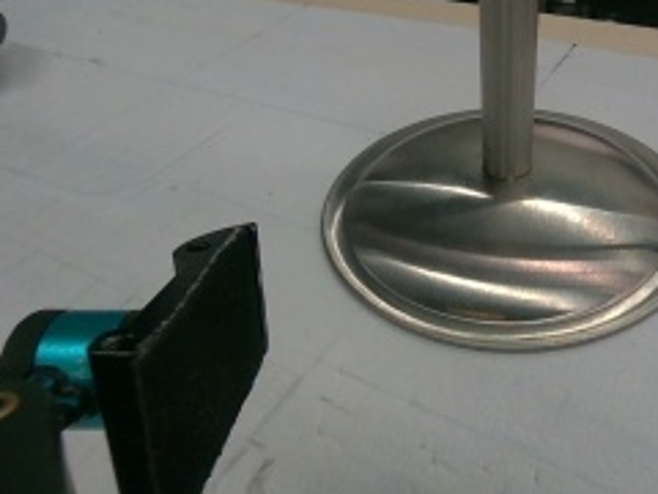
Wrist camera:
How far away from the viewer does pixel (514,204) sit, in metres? about 0.218 metres
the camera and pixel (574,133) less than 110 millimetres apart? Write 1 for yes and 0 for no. 0
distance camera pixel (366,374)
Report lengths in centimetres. about 18.6 centimetres
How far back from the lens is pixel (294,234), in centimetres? about 24.3 centimetres
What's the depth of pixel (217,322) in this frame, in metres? about 0.087 metres
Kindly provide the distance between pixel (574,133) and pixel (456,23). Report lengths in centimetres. about 16.9 centimetres
